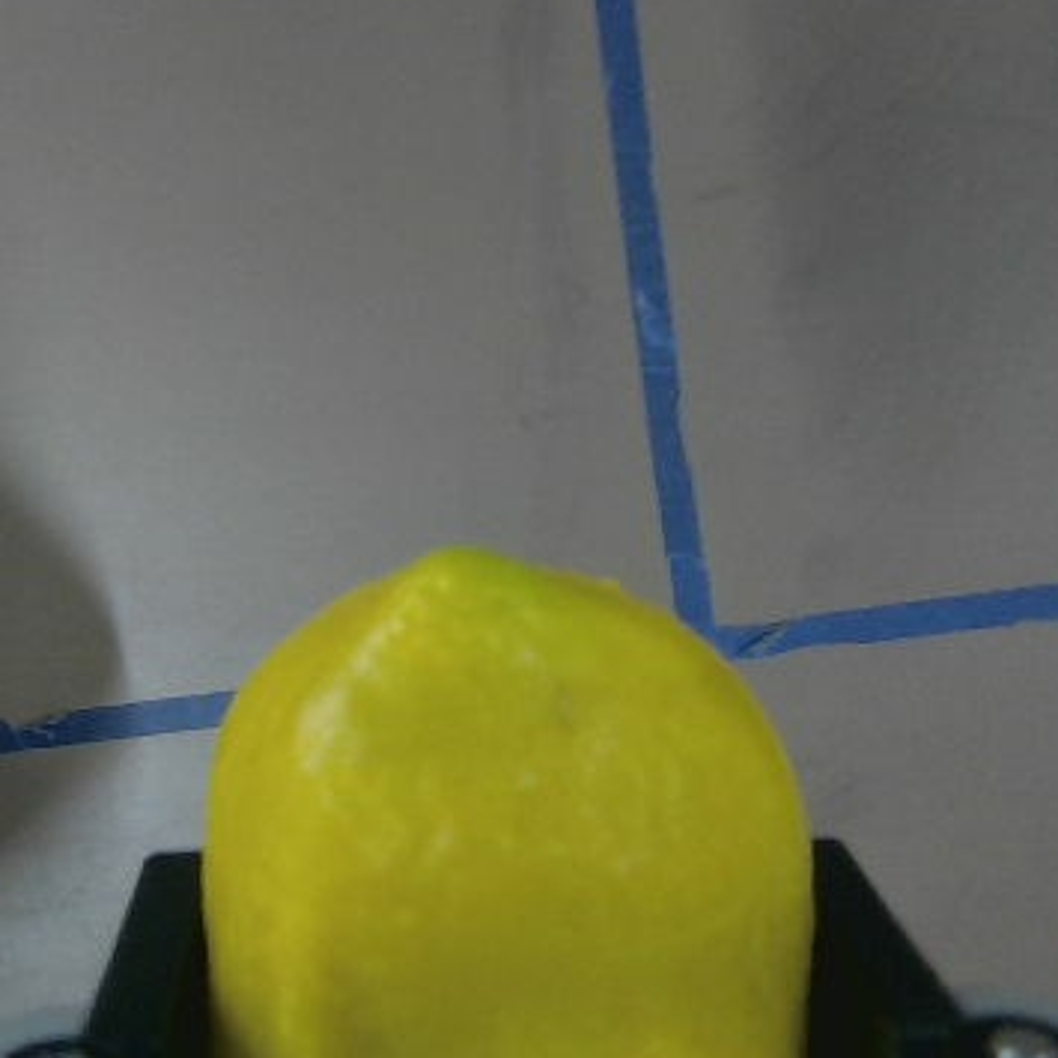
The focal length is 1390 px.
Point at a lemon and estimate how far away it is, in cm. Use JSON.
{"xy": [511, 853], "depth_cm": 11.6}
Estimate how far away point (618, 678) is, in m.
0.125
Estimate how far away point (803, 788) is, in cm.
37.9
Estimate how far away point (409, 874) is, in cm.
11.7
